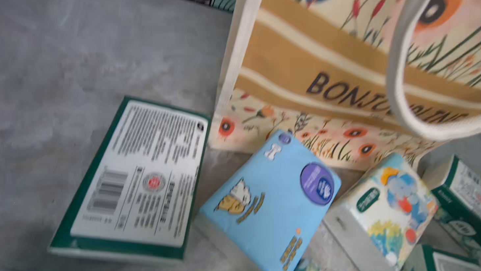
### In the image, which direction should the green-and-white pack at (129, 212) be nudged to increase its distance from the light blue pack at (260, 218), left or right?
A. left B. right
A.

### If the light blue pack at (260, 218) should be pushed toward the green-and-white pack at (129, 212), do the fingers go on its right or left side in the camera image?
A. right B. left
A.

